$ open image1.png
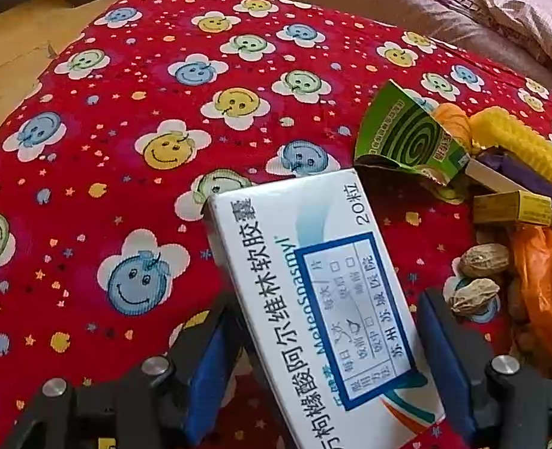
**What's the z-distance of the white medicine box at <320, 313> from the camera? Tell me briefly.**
9.7 cm.

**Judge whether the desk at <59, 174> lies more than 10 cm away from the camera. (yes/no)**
Yes.

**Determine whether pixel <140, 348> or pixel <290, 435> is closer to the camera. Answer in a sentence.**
Pixel <290, 435> is closer.

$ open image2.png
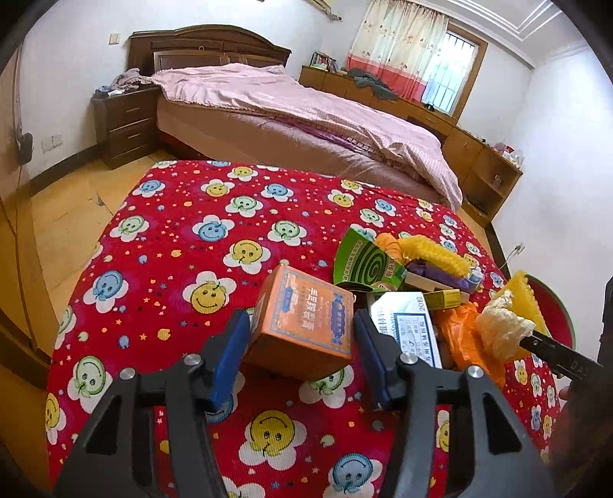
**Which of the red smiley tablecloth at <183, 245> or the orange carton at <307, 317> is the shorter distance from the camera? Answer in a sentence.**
The orange carton is closer to the camera.

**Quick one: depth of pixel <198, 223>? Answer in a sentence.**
Pixel <198, 223> sits about 21.1 cm away.

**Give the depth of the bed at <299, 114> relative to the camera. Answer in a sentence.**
The bed at <299, 114> sits about 91.2 cm away.

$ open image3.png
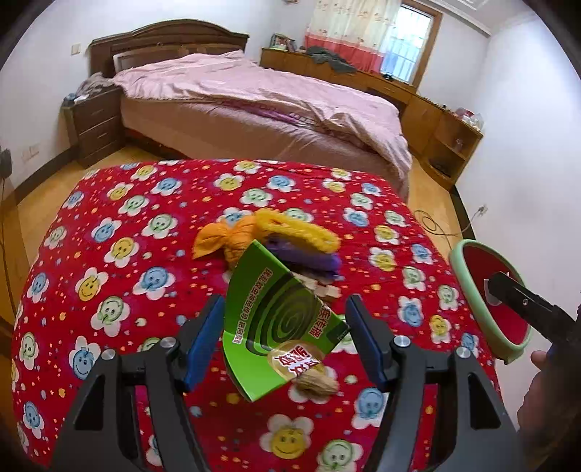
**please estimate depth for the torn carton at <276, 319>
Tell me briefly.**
Depth: 10.4 cm.

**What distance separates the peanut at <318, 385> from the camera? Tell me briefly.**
Close to 13.4 cm.

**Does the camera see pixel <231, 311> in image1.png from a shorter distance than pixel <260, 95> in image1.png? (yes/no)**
Yes.

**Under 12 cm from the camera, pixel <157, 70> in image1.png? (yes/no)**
No.

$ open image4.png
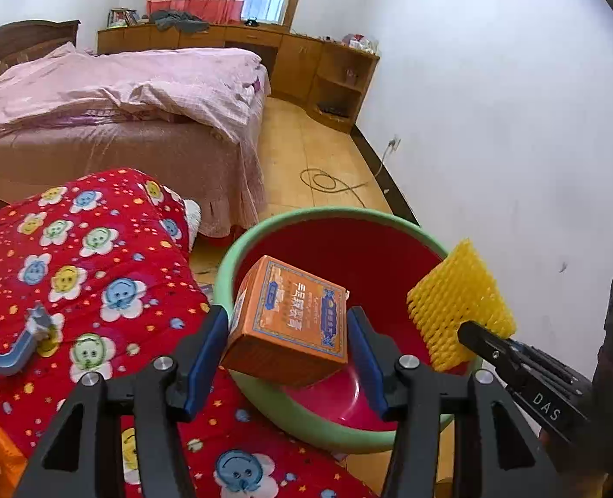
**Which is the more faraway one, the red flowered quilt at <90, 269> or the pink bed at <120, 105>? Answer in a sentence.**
I'd go with the pink bed.

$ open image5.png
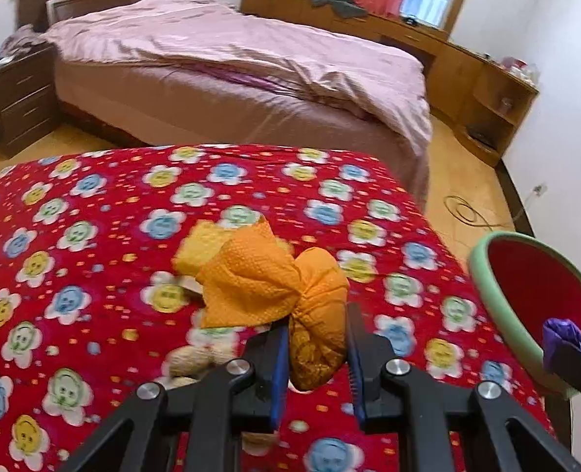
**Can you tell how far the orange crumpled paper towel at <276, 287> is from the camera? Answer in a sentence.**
I'd estimate 9.5 cm.

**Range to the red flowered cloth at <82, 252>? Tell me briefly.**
Maybe 21.6 cm.

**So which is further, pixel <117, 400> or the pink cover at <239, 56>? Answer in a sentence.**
The pink cover at <239, 56>, it's more distant.

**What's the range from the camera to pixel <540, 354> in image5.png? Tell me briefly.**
Estimated at 19.1 cm.

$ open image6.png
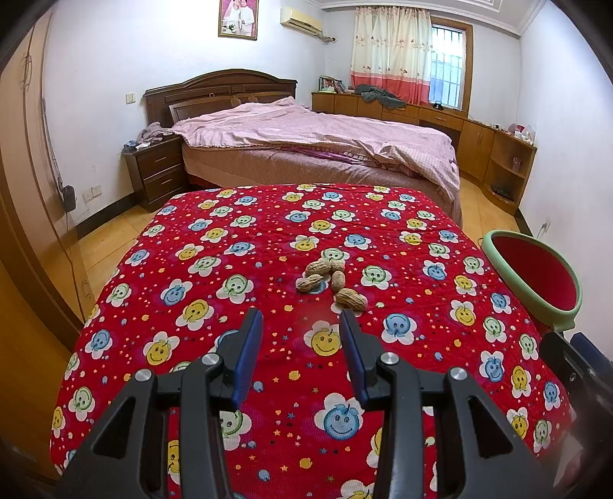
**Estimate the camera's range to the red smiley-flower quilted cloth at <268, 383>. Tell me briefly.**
16.6 cm.

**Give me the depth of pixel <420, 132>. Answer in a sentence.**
It's 159.4 cm away.

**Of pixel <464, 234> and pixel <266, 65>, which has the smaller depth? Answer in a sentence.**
Pixel <464, 234> is closest.

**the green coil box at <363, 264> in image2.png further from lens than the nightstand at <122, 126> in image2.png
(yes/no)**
No.

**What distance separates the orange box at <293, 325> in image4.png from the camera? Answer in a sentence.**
That's 10.5 cm.

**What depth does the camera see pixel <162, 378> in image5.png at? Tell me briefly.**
16.4 cm or so.

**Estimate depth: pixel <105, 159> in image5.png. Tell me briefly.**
Approximately 30.6 cm.

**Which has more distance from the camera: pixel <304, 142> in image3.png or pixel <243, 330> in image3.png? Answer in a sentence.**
I think pixel <304, 142> in image3.png.

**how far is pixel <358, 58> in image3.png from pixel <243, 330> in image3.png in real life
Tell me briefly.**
Estimated: 357.8 cm.

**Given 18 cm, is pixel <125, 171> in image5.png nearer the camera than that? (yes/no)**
No.

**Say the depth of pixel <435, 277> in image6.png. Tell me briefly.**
Roughly 26.2 cm.

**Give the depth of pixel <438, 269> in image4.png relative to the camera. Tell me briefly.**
Around 19.6 cm.

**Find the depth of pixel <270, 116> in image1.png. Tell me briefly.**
Maybe 21.6 cm.

